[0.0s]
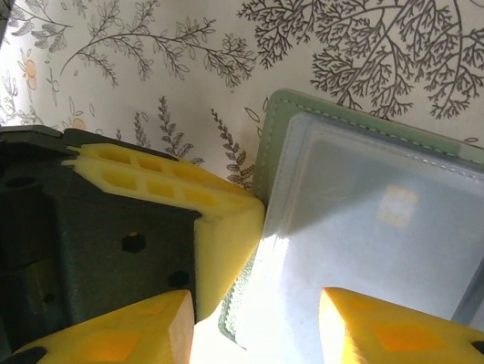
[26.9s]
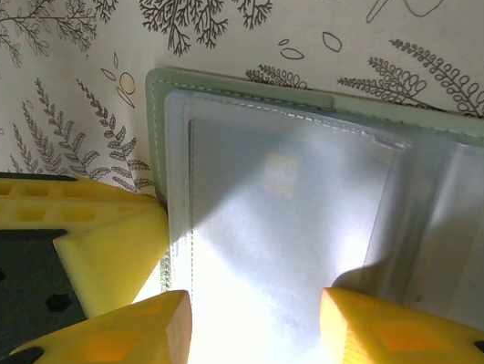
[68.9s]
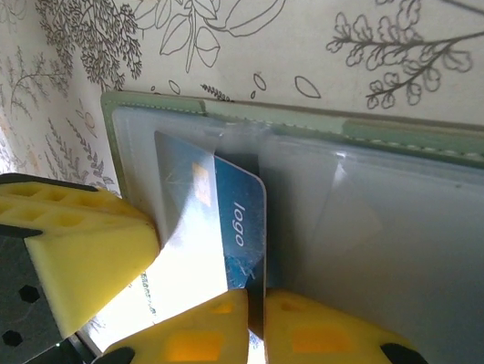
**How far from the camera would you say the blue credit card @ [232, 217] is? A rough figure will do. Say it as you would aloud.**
nine centimetres

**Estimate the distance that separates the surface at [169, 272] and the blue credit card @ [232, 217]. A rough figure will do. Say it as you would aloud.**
seven centimetres

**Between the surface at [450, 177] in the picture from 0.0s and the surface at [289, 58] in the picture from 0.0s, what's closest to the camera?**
the surface at [450, 177] in the picture from 0.0s

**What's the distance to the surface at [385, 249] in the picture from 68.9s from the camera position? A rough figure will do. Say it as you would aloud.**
seven centimetres

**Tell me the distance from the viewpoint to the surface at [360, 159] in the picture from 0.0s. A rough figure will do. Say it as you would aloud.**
ten centimetres

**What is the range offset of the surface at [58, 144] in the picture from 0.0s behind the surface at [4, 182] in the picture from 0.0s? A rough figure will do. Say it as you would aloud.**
two centimetres

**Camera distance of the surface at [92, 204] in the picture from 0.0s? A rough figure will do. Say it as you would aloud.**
eight centimetres

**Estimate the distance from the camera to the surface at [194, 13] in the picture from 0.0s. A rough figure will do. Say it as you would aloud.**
thirteen centimetres

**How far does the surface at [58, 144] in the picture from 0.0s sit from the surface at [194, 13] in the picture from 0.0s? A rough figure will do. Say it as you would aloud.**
seven centimetres

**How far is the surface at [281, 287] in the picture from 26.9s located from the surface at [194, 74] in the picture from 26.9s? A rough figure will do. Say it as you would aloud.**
seven centimetres

